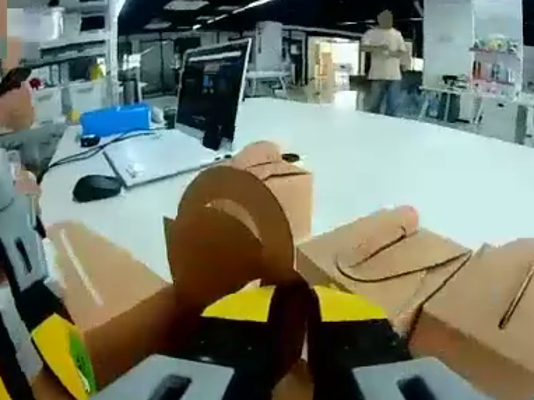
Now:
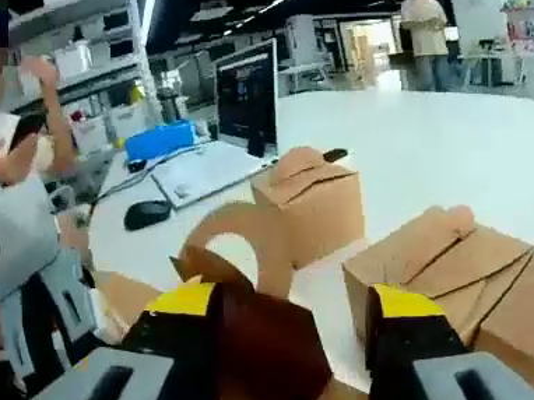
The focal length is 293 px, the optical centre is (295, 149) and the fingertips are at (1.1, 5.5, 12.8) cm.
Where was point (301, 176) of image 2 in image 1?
[258, 169]
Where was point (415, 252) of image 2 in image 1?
[363, 242]
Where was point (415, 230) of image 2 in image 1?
[365, 225]
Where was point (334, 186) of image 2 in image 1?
[289, 181]
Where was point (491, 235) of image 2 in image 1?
[433, 238]
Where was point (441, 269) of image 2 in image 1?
[386, 258]
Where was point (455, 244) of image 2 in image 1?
[400, 239]
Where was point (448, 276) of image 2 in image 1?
[392, 264]
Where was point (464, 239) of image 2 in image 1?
[409, 237]
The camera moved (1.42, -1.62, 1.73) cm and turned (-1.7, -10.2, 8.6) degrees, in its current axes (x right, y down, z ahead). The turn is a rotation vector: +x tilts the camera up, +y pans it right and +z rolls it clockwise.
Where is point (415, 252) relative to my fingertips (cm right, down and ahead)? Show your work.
Match in image 1: (363, 242)
Lens distortion: too large to triangulate
Depth by eye ≈ 16.7 cm
Right of the camera ≈ 7.7 cm
Down from the camera ≈ 6.6 cm
Offset = (right, down, depth) − fingertips = (7.7, 6.6, 16.7) − (1.1, 5.5, 12.8) = (6.6, 1.1, 3.9) cm
Between the fingers? no
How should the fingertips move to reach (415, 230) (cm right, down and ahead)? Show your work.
Match in image 1: (365, 225)
Lens distortion: too large to triangulate
Depth by eye ≈ 18.9 cm
Right of the camera ≈ 8.5 cm
Down from the camera ≈ 5.7 cm
Offset = (right, down, depth) − fingertips = (8.5, 5.7, 18.9) − (1.1, 5.5, 12.8) = (7.4, 0.2, 6.1) cm
Between the fingers? no
